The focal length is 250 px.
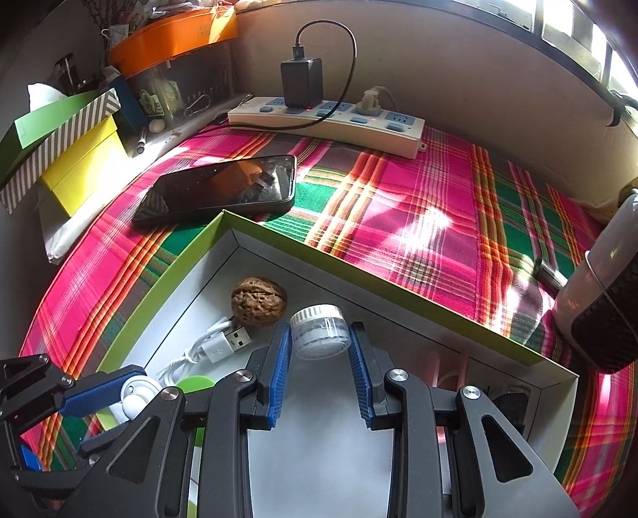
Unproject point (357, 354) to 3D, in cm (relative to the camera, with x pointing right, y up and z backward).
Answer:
(1.6, -3.5, -9.3)

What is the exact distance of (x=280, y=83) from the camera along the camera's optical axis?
1.230 ft

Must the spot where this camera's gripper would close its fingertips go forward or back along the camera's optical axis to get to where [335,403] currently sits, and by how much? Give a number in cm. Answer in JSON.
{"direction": "back", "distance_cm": 1.8}

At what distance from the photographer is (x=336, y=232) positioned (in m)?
0.172

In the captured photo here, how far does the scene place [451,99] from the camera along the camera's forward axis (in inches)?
10.36

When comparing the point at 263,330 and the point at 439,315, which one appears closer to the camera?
the point at 439,315

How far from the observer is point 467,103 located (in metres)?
0.253

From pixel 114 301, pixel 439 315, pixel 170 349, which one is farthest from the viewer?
pixel 114 301

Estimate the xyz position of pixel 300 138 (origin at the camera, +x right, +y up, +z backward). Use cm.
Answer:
(-1.9, 15.1, -26.1)

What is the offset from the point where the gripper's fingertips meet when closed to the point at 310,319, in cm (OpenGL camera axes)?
(-0.4, 1.3, 2.2)

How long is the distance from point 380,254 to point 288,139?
7.51 inches

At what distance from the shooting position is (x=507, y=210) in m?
0.192

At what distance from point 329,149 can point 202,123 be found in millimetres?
273

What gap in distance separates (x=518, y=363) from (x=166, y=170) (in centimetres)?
37.5

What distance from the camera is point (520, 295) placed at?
0.138m

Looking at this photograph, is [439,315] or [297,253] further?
[297,253]

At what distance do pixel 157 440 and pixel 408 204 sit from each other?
0.703ft

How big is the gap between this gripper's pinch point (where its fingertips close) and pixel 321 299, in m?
0.021

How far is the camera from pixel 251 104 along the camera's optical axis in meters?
0.285

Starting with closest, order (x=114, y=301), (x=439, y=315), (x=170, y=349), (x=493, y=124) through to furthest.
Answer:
(x=439, y=315)
(x=170, y=349)
(x=114, y=301)
(x=493, y=124)

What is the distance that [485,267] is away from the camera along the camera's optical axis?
0.503ft

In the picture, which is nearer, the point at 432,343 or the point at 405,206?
the point at 432,343

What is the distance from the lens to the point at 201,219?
0.186 meters

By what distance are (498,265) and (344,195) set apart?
0.453ft

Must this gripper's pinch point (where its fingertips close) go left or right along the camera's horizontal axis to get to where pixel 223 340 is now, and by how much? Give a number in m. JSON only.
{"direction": "left", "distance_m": 0.050}

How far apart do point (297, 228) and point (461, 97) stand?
328 millimetres

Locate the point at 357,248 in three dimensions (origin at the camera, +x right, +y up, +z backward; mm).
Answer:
(27, 13, -164)
